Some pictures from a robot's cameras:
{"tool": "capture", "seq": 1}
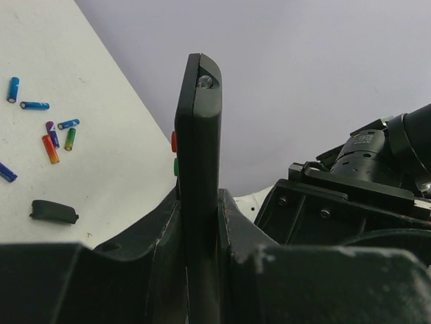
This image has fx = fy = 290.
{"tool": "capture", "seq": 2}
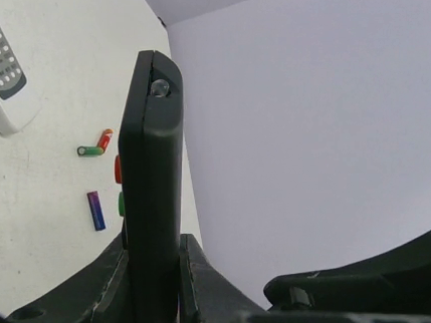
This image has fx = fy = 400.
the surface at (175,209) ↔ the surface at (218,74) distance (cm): 86
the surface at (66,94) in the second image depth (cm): 41
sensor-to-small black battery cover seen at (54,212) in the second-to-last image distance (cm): 37
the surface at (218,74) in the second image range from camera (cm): 93
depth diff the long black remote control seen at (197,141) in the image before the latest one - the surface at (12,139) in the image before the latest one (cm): -29
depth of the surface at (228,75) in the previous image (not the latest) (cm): 74
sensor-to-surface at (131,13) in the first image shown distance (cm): 70
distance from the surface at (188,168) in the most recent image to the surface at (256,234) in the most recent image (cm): 20
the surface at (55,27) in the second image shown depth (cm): 42
